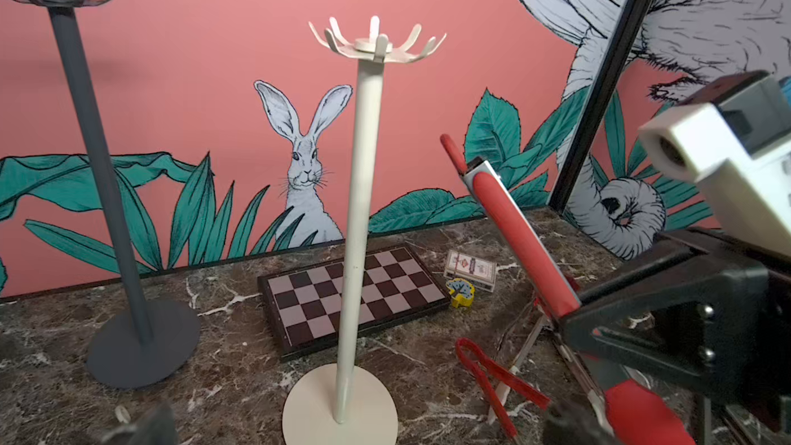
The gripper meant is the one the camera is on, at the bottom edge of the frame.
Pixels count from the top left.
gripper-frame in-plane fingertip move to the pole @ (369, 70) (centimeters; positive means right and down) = 1, -5
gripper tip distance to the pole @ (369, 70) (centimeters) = 22
